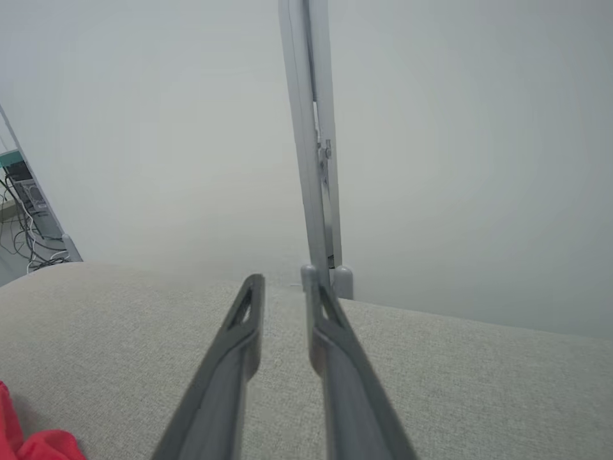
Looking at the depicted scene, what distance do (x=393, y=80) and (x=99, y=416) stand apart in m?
0.55

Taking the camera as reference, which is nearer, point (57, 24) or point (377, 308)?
point (377, 308)

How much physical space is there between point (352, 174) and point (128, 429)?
49.7 cm

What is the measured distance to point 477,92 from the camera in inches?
18.14

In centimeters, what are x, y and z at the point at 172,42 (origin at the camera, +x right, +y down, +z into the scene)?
(-25.6, -35.6, 60.1)

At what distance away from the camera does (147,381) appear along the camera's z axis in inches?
10.82

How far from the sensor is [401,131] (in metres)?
0.52

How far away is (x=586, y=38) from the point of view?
39.2cm

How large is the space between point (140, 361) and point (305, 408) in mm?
179

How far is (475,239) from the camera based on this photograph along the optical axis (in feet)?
1.79

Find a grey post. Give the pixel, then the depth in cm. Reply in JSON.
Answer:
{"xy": [309, 128], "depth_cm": 57.8}

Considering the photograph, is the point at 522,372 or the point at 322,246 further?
the point at 322,246

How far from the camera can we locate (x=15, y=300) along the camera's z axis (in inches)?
17.67

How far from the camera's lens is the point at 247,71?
0.57 metres

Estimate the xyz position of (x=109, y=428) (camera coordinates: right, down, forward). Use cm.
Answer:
(-16.1, 16.2, 23.2)

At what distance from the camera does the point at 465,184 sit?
517mm

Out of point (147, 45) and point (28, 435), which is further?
point (147, 45)

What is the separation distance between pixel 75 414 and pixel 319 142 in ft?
1.70
